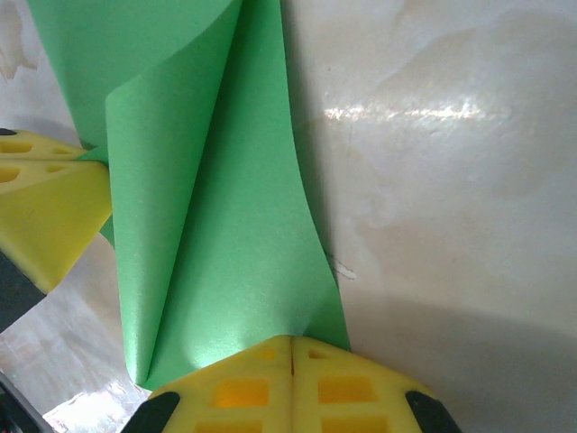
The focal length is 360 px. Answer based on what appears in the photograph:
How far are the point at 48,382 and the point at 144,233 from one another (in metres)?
0.253

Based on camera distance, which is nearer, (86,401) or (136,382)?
(136,382)

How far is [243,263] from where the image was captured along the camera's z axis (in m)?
0.092

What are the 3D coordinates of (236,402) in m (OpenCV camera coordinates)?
(-0.010, 0.036, 0.070)

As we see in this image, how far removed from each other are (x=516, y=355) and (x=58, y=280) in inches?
4.64

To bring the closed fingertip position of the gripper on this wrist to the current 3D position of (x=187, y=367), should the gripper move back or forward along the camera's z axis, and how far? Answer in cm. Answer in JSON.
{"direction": "forward", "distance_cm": 3.1}

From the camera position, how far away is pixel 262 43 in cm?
7.1

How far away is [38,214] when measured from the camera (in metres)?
0.096

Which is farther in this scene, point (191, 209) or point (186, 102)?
point (191, 209)

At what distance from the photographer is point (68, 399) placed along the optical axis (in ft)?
0.798

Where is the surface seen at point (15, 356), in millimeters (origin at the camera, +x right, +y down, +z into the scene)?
(-240, 120, 308)

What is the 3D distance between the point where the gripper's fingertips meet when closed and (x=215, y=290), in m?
0.028

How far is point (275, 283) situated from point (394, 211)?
0.118 ft

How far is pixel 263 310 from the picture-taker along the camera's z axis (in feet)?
0.307

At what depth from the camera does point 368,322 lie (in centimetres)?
7.8

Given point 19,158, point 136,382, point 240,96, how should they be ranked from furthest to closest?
point 136,382 → point 19,158 → point 240,96

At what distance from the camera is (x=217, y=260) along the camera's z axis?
0.097 metres

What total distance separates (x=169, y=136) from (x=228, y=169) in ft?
0.051

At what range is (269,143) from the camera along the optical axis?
0.077m

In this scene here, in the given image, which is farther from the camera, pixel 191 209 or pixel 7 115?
pixel 7 115

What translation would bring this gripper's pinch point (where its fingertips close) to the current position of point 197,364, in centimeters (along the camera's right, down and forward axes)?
(-3.1, 1.3, 2.6)

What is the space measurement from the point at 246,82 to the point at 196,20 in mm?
21

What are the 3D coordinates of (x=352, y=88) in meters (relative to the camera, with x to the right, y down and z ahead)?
(0.012, -0.024, 0.066)

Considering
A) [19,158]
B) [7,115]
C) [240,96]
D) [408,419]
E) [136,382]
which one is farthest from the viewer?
[7,115]

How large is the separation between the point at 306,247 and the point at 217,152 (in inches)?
1.23

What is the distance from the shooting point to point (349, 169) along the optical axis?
0.231ft

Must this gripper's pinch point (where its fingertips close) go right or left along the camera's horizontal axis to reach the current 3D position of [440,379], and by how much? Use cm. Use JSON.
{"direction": "right", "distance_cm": 3.0}
